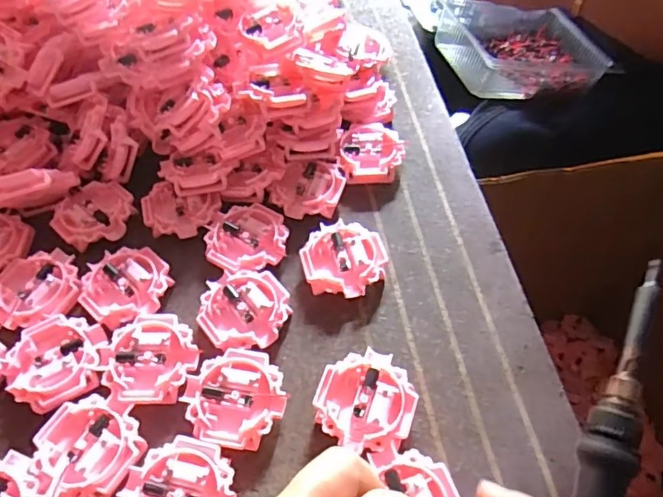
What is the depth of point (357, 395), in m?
0.288
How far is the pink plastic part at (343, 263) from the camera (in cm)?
34.9
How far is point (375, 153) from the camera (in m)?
0.397
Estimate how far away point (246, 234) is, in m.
0.351
